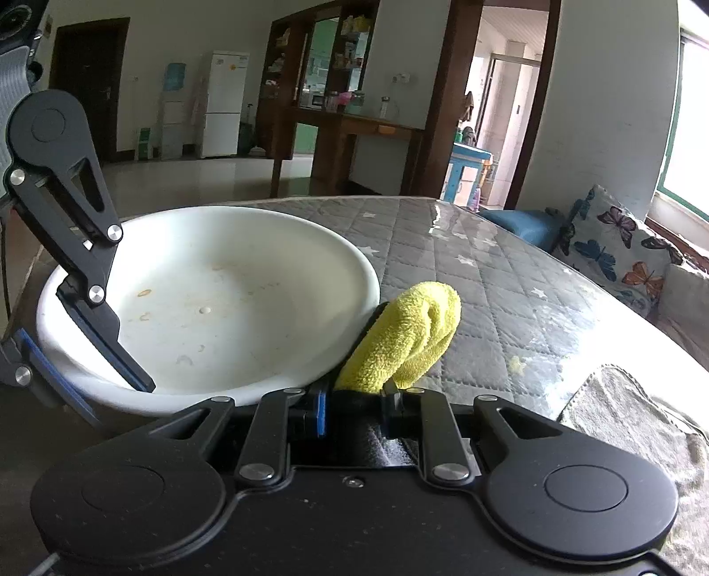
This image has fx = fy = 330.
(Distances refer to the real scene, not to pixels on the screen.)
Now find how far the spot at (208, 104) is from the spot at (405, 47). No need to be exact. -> ~2.4 m
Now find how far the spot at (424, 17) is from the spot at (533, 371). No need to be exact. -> ~2.7 m
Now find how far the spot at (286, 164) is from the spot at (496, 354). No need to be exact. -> ~3.9 m
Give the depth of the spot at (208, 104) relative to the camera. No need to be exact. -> Maybe 3.1 m.
